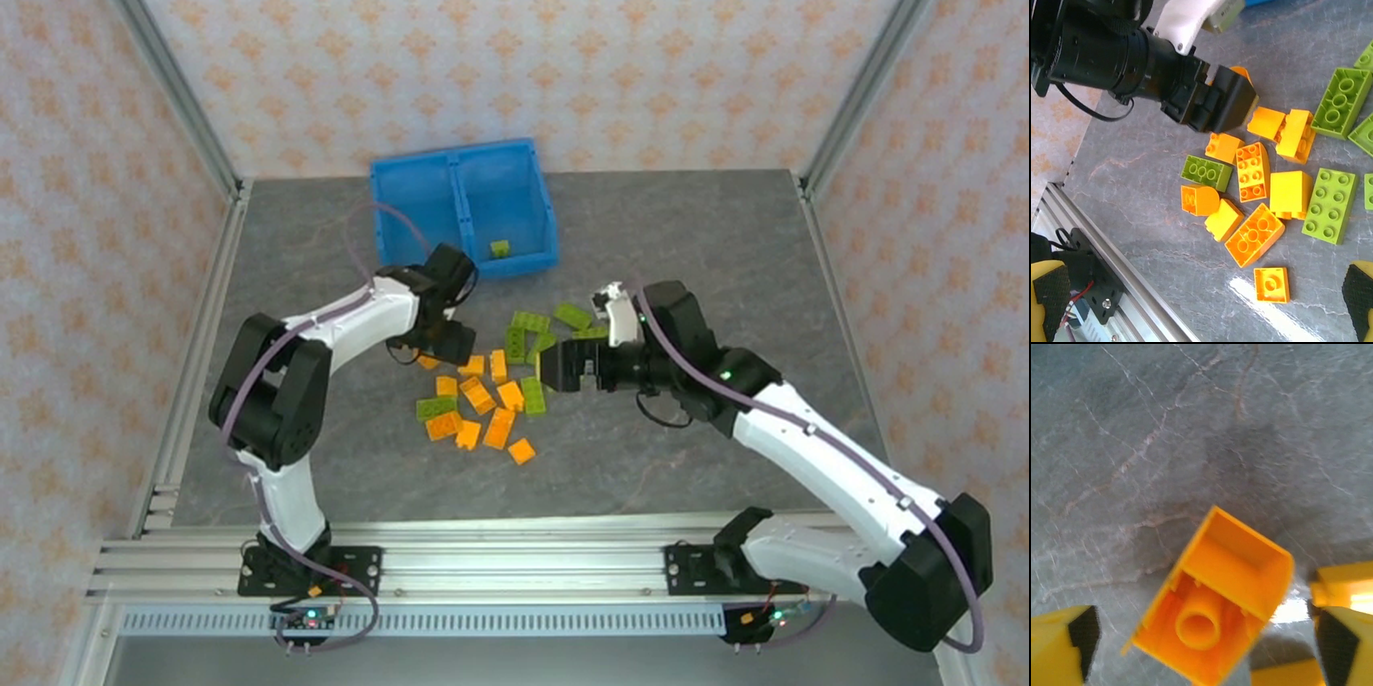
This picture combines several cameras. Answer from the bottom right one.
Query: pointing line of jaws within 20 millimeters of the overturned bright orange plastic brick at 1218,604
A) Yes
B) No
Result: A)
